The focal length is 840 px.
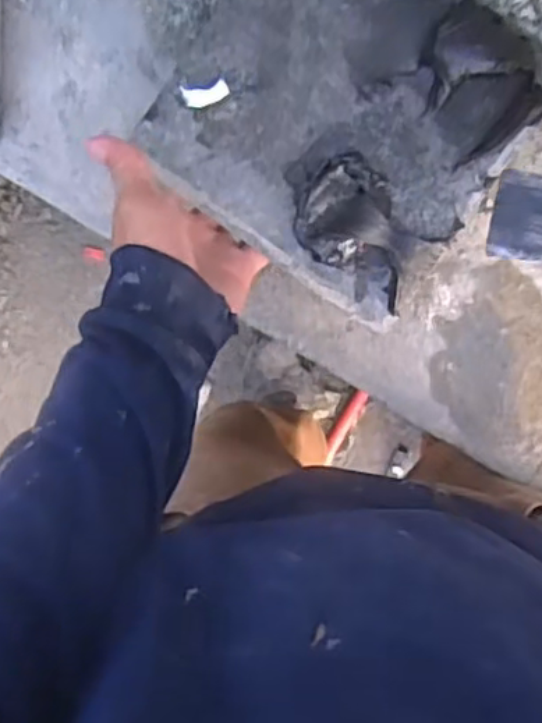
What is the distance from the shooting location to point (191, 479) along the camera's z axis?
23.15 inches

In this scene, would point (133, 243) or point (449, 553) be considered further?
point (133, 243)

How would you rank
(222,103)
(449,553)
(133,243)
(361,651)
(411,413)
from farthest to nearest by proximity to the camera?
(411,413) → (222,103) → (133,243) → (449,553) → (361,651)

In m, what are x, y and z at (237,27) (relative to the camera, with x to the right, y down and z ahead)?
(-0.020, -0.200, 0.505)

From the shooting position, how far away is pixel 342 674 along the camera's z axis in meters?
0.304

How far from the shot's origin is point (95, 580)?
1.211ft

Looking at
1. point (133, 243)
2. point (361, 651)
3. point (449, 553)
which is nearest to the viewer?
point (361, 651)

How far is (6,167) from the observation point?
580 millimetres

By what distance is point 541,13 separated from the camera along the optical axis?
511 mm

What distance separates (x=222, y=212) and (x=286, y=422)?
0.492 m

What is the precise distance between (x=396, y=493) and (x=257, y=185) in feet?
0.678

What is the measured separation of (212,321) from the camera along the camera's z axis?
0.464m

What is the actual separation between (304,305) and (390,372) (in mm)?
73

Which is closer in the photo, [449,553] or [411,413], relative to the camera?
[449,553]

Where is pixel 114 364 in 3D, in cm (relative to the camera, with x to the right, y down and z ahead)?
(-7.7, 0.1, 42.2)

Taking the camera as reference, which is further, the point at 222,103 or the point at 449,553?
the point at 222,103

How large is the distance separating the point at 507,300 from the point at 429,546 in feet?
0.722

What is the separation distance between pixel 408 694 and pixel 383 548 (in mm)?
90

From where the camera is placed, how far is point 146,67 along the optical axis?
56.2 cm

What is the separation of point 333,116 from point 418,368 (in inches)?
6.77

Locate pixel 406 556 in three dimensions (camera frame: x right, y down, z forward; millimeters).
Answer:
(60, 87, 372)

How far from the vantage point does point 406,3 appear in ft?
1.655

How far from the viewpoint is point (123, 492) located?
401 mm
